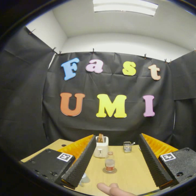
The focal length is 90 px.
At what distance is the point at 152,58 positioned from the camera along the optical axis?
3.653ft

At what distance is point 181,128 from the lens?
689mm

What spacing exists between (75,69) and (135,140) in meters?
1.341

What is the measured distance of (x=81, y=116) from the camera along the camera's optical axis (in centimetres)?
104.4

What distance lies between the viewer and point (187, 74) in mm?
669

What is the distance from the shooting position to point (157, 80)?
101.9 centimetres

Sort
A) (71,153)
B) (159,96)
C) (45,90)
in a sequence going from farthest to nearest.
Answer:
1. (45,90)
2. (159,96)
3. (71,153)

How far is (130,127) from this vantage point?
0.927 metres

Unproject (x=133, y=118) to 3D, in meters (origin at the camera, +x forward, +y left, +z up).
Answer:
(0.945, -0.396, -0.278)

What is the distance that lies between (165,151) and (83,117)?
102.9 cm

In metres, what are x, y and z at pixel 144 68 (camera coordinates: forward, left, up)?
(1.091, -0.637, 0.506)

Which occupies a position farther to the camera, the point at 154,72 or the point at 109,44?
the point at 109,44

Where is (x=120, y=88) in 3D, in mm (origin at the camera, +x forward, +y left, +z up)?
(1066, -276, 134)

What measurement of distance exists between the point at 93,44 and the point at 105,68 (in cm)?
76.3

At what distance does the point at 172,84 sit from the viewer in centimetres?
95.3

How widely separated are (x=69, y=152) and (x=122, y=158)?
722 millimetres

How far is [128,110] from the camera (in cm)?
98.1

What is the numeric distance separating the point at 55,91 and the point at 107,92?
0.731m

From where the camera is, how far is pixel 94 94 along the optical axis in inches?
42.91

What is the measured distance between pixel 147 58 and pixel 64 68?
1.327 metres

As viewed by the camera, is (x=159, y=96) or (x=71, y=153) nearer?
(x=71, y=153)

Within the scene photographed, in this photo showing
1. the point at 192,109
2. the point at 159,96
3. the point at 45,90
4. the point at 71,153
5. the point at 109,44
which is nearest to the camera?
the point at 71,153

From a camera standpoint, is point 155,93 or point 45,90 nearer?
point 155,93
